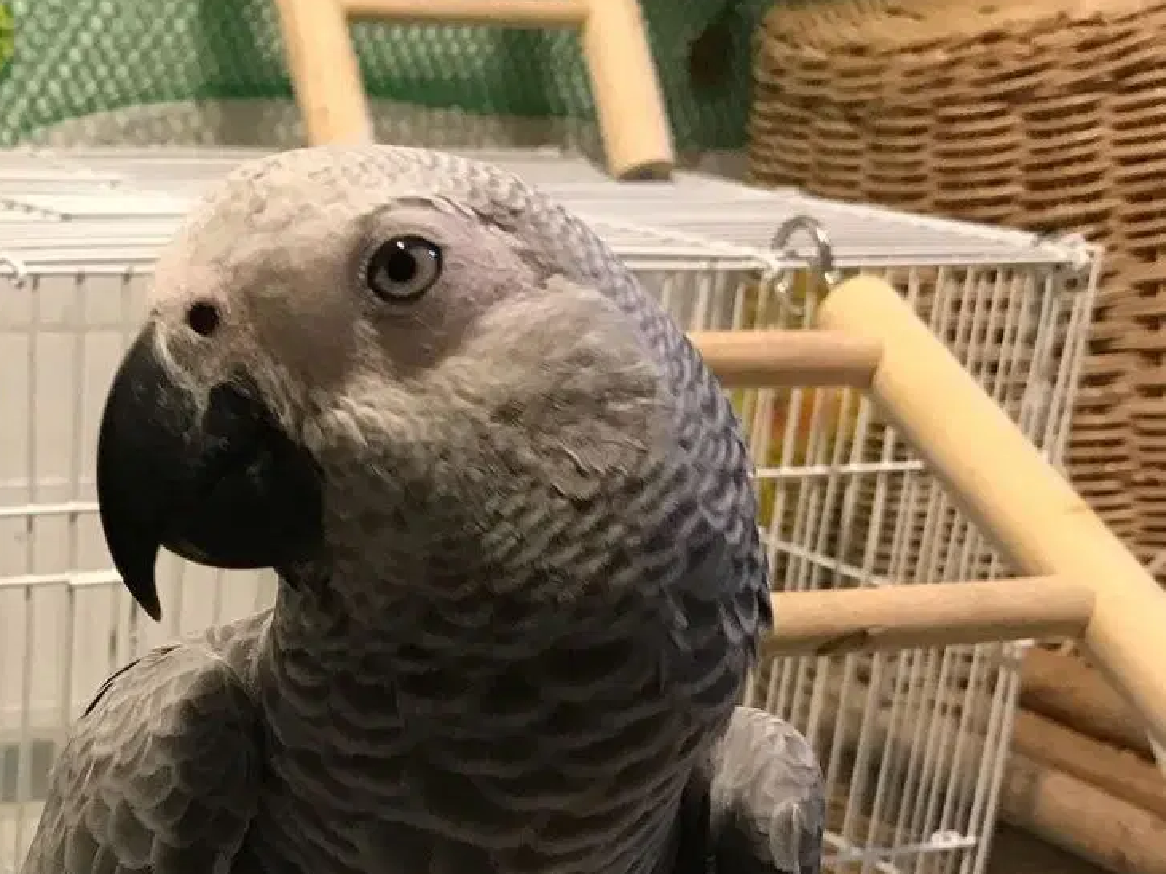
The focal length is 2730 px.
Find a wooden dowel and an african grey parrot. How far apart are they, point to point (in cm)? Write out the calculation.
Wooden dowel: at (927, 616), depth ≈ 64.6 cm
African grey parrot: at (397, 820), depth ≈ 48.0 cm
Offset in the image plane ≈ 13.5 cm
Depth offset = 64.6 - 48.0 = 16.6 cm
Distance = √(offset in the image plane² + depth offset²) = √(13.5² + 16.6²) = 21.4 cm
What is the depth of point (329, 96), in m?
0.86
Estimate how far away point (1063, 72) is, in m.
0.89
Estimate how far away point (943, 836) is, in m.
0.88
